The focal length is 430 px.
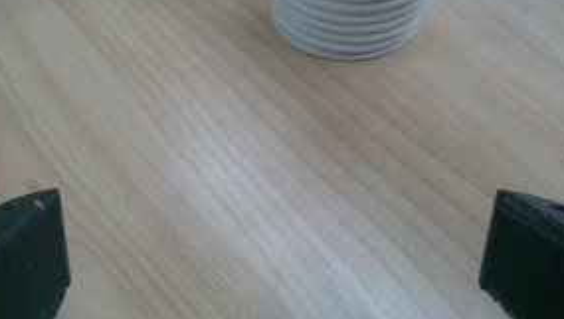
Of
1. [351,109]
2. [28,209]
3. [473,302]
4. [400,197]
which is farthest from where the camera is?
[351,109]

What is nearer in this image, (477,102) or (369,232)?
(369,232)

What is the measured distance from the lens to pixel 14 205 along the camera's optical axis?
0.246 ft

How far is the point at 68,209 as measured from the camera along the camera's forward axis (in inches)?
6.10

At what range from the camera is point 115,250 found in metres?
0.146

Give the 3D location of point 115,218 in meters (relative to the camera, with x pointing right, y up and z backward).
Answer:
(-0.062, -0.022, -0.153)

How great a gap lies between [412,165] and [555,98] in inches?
2.82

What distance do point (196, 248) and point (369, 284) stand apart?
5.9 cm

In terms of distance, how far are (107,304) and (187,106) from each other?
0.089 metres

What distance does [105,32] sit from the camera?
0.212 m

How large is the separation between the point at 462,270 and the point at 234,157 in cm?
9.0

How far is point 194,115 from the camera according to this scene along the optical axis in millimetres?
182

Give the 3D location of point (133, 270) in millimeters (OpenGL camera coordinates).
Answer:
(-51, -38, -142)

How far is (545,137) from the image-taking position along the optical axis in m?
0.180

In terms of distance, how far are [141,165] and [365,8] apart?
0.110 metres

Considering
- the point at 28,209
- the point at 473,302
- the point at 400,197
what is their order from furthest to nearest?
the point at 400,197 → the point at 473,302 → the point at 28,209

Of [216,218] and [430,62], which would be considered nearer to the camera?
[216,218]

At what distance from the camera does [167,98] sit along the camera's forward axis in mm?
188

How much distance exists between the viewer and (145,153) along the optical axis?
17.1 cm

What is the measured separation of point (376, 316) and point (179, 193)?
8.1 centimetres

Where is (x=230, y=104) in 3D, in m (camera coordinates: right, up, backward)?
(-0.023, 0.024, -0.186)

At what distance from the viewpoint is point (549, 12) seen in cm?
22.5

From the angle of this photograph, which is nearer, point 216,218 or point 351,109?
point 216,218
